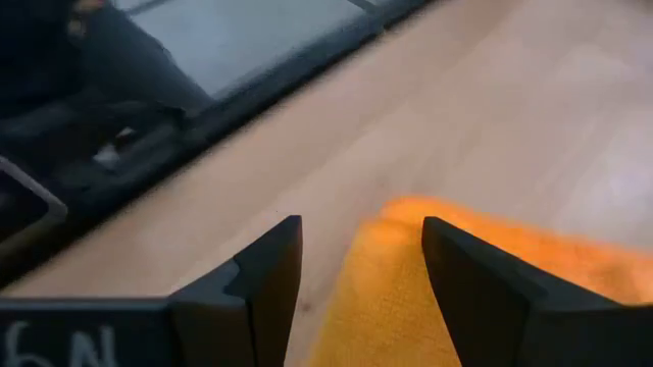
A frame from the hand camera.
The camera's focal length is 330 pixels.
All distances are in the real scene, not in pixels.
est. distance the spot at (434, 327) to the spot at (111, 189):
15.3 cm
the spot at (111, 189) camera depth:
15.8 cm
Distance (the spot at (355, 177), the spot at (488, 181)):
6.7 cm
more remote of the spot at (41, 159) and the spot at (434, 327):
The spot at (41, 159)
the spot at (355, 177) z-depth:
16.7 cm
